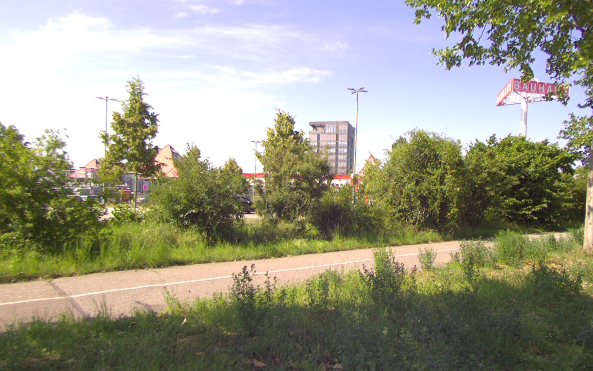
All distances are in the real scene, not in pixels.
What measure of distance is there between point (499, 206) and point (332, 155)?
10580mm

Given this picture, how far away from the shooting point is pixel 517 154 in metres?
23.1

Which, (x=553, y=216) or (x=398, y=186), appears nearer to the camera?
(x=398, y=186)

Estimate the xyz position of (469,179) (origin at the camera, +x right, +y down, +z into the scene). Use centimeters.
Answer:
(788, -27, 1911)

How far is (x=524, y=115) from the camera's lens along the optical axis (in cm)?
6850

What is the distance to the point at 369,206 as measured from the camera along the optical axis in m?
15.7

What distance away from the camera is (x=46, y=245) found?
894 cm

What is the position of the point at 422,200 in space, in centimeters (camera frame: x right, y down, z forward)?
(512, 58, 1712)

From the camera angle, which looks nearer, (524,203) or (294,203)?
(294,203)

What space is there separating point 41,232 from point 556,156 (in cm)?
2388

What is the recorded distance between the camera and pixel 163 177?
11189mm

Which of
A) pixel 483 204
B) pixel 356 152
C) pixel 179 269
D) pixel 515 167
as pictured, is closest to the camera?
pixel 179 269

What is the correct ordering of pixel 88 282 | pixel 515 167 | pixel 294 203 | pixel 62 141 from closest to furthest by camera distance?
pixel 88 282 → pixel 62 141 → pixel 294 203 → pixel 515 167

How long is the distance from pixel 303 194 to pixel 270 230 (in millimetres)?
1764

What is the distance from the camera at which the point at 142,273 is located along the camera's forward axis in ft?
26.8

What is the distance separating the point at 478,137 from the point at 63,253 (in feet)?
73.4

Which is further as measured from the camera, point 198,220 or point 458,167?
point 458,167

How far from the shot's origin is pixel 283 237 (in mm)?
12574

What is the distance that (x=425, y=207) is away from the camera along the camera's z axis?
15854 mm

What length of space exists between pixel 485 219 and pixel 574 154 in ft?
25.1

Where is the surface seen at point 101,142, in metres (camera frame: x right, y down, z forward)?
(-7.94, -1.66, 17.49)

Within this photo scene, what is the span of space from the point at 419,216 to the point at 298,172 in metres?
5.89

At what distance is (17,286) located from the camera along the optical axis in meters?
6.96
